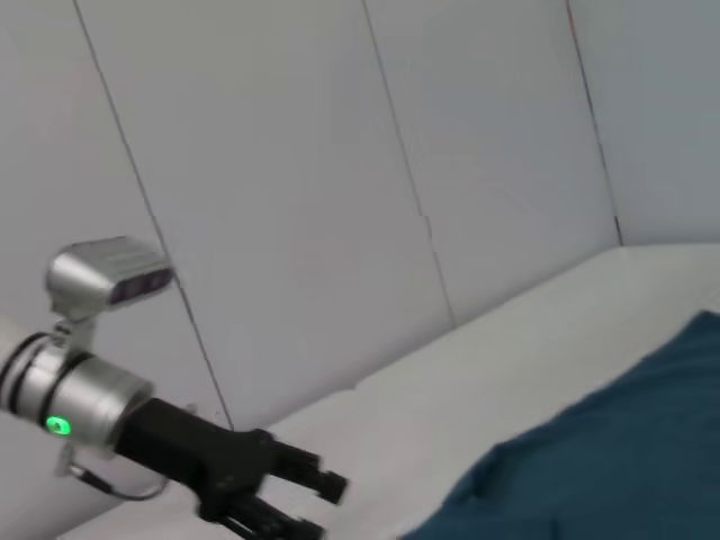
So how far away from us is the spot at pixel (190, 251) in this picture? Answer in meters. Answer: 0.820
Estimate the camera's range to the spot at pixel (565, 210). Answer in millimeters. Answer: 1123
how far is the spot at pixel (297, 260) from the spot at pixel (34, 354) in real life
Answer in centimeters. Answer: 44.3
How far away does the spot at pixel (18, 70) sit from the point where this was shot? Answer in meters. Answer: 0.721
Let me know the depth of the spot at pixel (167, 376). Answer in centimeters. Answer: 81.6
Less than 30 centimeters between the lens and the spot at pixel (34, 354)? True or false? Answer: false
